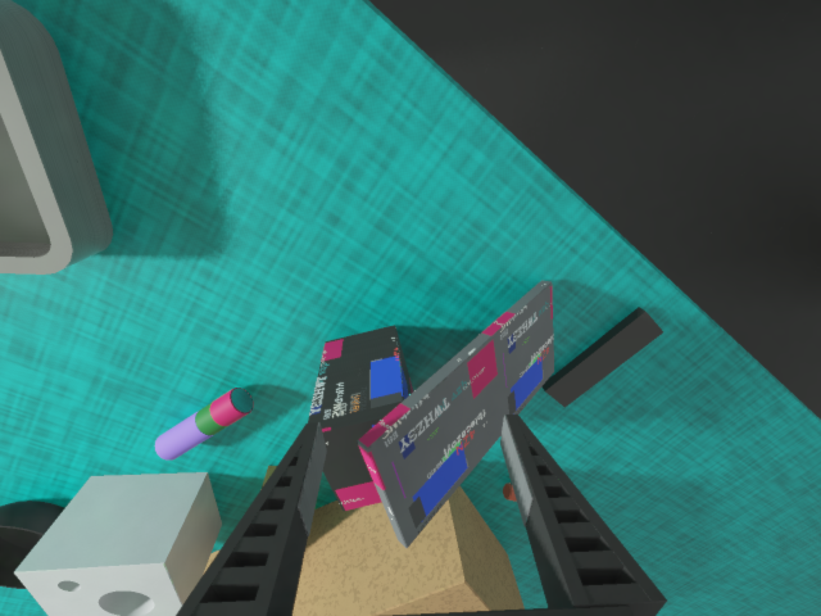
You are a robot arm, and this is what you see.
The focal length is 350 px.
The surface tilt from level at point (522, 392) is 39°.
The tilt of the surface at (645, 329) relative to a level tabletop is 0°.
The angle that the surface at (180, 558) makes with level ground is 90°.
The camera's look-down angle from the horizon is 62°.
